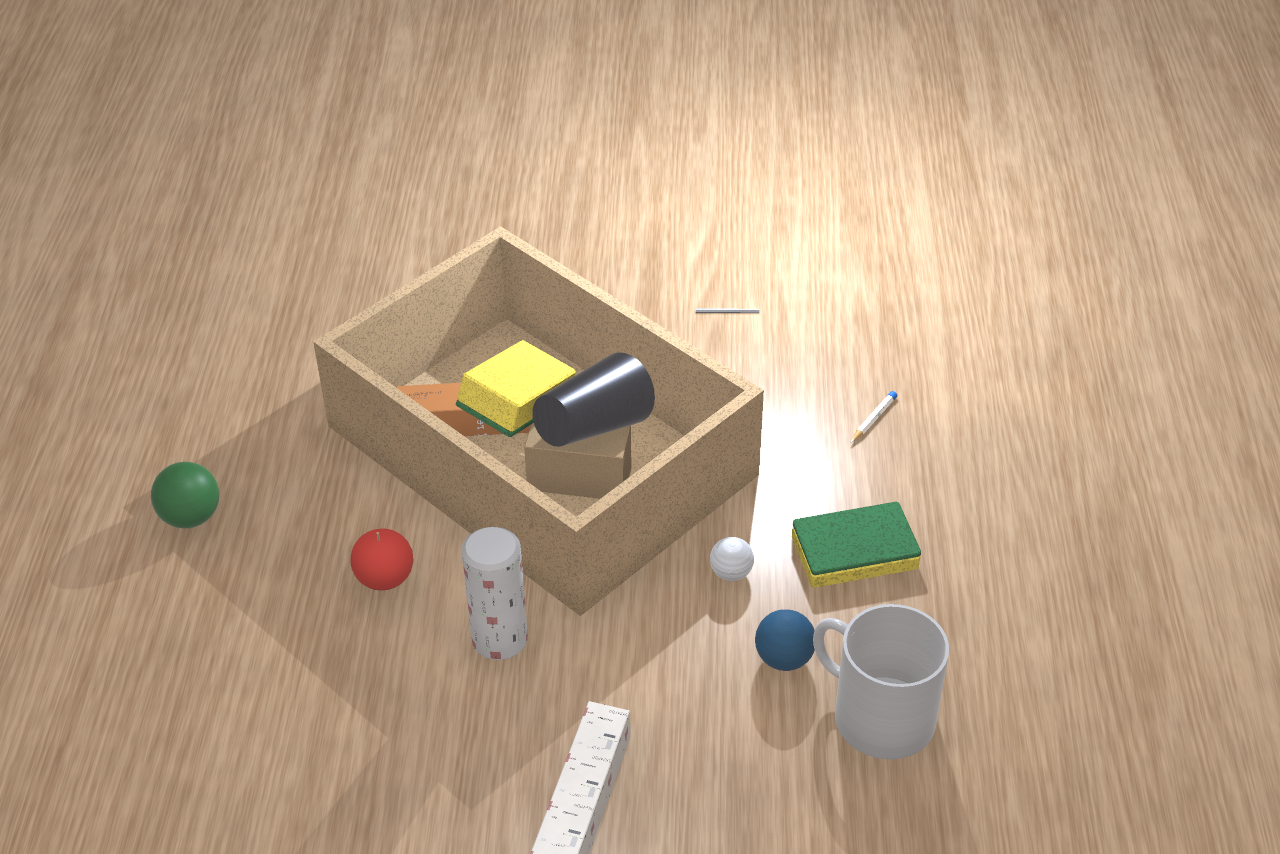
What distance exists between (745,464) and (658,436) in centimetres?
11.6

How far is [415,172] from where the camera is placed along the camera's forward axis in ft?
7.375

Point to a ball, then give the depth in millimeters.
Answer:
(731, 558), 1737 millimeters

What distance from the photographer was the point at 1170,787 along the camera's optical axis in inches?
62.68

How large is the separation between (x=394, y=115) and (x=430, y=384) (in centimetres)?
56.5

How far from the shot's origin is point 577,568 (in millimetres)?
1689

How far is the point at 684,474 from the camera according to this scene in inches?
68.93

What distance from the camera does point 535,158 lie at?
226.7 centimetres

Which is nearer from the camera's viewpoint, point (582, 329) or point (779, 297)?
point (582, 329)

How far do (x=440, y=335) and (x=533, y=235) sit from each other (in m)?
0.243

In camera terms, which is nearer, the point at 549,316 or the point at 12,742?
the point at 12,742

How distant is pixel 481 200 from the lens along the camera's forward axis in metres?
2.206

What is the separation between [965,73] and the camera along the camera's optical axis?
239.5 cm

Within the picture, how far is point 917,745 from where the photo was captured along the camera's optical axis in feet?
5.288

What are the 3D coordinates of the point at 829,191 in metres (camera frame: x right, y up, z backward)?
(0.231, 0.288, -2.213)

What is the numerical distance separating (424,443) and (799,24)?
100.0cm

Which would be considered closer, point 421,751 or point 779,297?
point 421,751

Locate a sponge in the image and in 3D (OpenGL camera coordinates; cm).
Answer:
[855,544], at (21.0, -11.4, -176.6)

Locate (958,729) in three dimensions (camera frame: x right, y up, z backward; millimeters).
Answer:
(288, -273, -1638)
